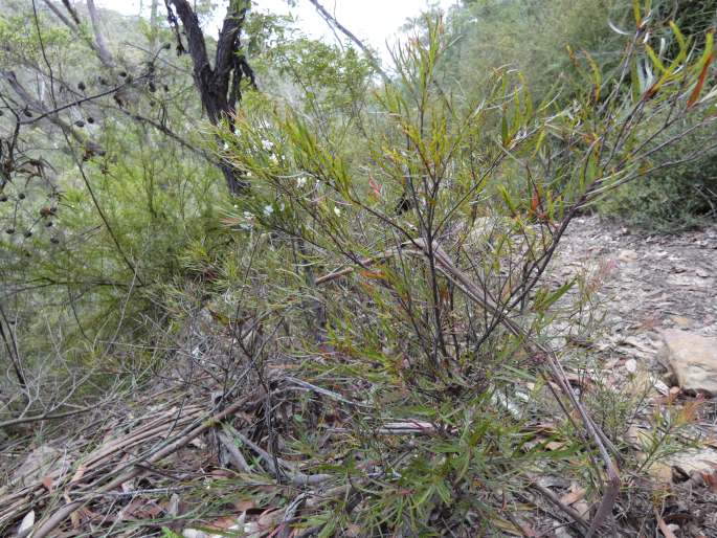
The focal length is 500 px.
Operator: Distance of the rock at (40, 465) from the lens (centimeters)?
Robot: 115.2 centimetres.
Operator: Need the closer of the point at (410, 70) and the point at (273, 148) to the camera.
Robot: The point at (410, 70), I think.
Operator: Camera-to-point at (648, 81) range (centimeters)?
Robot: About 50.1 centimetres from the camera.
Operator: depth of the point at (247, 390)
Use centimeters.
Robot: The camera is 101.7 centimetres from the point at (247, 390).
